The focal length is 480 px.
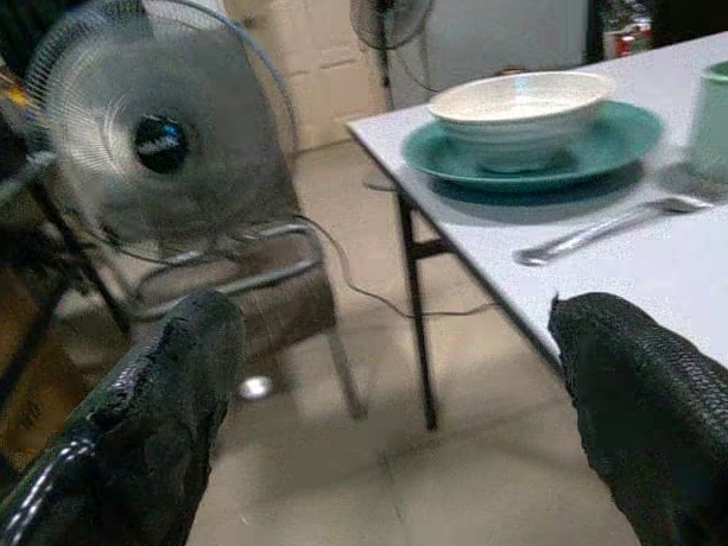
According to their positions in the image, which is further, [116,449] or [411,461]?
[411,461]

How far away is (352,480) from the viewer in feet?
3.050

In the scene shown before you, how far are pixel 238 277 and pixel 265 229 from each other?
0.139 m

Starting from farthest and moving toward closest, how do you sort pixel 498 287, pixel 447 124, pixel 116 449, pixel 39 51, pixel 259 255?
pixel 259 255 → pixel 39 51 → pixel 447 124 → pixel 498 287 → pixel 116 449

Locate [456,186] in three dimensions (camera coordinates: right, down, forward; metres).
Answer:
(0.087, -0.081, 0.454)

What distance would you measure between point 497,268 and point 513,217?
0.228ft

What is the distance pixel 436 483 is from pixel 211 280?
56.2 centimetres

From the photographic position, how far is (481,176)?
42.4 centimetres

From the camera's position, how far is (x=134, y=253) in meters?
0.899

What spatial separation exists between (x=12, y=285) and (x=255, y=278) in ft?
1.291

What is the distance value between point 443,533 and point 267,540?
315mm

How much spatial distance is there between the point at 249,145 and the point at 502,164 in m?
0.503

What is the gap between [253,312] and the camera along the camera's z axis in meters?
0.828

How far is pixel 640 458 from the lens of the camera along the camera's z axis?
71 millimetres

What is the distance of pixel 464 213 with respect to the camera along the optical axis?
411mm

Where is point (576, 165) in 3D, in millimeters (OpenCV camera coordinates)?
(181, -92, 407)

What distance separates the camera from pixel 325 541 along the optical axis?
849mm

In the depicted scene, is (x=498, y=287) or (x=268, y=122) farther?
(x=268, y=122)

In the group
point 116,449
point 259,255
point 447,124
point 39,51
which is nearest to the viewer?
point 116,449

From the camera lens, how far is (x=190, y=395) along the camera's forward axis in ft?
0.249

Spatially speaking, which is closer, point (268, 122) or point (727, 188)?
point (727, 188)

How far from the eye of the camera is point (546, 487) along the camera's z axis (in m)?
0.843

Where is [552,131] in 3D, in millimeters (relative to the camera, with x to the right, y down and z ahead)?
(147, -110, 371)
